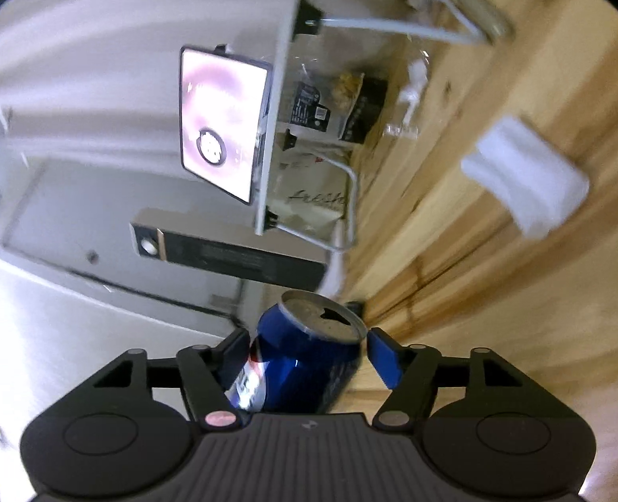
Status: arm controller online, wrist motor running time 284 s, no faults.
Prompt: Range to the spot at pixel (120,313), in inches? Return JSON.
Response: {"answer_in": 29.6}

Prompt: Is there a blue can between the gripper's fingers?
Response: Yes, a blue can is between the two black fingers.

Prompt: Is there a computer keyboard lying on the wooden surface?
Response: No, I can't see a keyboard on the wooden surface.

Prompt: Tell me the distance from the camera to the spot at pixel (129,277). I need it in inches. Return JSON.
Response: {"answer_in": 31.5}

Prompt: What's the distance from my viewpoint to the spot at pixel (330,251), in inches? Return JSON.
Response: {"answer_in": 29.2}

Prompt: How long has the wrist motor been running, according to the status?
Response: 284 s

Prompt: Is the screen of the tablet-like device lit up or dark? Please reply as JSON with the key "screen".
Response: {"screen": "lit"}

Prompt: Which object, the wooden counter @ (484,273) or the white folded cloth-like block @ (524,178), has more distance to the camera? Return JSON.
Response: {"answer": "wooden counter"}

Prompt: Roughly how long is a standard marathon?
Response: A standard marathon is about 42.2 kilometres long.

